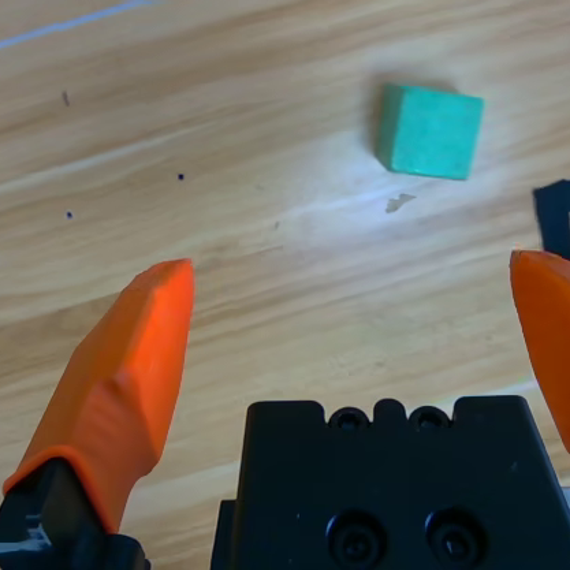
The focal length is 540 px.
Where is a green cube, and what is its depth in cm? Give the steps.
Location: (429, 130)
Opposite edges: (422, 174), (432, 88)
Span in pixels = √((432 - 422)² + (174 - 88)²) = 87 px
True span ≈ 4.1 cm
Depth = focal length × true span / span in pixels = 540 × 4.1 / 87 = 25.4 cm
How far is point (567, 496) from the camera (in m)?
0.07
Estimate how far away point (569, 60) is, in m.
0.29
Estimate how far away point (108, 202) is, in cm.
29.7
